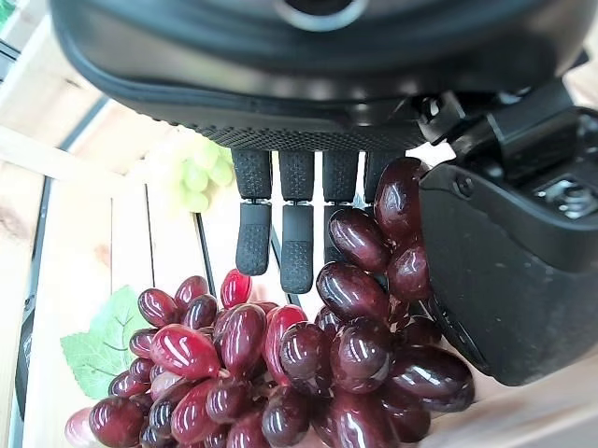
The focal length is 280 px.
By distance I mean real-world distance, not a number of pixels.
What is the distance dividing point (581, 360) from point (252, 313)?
5.31 inches

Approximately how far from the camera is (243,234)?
0.132 metres

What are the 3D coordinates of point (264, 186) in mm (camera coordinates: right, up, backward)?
(-23, 22, -130)

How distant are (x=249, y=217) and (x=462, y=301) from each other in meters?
0.093

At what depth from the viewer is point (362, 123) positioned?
0.063 meters

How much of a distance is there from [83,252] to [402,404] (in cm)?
34.2

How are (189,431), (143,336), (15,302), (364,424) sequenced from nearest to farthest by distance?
(364,424) → (189,431) → (143,336) → (15,302)

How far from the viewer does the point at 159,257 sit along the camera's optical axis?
0.915ft

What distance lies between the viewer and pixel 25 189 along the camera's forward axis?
291 millimetres

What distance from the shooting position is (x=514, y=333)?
6.5 cm

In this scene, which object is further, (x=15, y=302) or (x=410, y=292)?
(x=15, y=302)

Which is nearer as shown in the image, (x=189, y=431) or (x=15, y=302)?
(x=189, y=431)

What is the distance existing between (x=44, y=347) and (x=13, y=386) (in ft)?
0.108

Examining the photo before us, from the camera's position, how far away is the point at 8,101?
0.862 ft

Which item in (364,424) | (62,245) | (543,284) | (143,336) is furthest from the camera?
(62,245)

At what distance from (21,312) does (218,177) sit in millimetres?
198

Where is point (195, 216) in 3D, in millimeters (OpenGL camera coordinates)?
(-113, 16, -271)

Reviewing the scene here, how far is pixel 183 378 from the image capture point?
133 mm

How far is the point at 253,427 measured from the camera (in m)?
0.112

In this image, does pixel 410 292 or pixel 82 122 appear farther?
pixel 82 122

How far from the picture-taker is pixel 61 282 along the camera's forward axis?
0.269 m

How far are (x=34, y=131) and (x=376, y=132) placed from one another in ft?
1.254

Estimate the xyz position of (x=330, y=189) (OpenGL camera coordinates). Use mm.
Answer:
(7, 20, -130)
